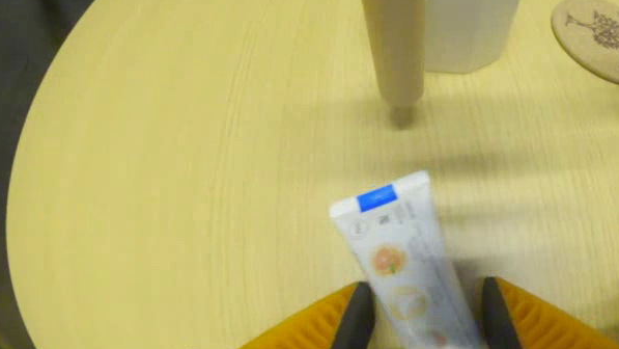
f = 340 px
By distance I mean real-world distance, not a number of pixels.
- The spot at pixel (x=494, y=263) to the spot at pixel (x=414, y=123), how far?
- About 9.9 cm.
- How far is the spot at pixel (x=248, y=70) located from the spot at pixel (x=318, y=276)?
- About 16.5 cm.
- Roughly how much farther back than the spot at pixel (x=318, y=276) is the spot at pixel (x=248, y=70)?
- About 6.0 cm.
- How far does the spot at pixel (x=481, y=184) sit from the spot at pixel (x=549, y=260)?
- About 6.1 cm.
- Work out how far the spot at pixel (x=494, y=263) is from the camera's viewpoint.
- About 14.2 cm.
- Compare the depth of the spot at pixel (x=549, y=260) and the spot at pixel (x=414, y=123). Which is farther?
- The spot at pixel (x=414, y=123).
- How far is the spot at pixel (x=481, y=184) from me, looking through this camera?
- About 15.5 cm.
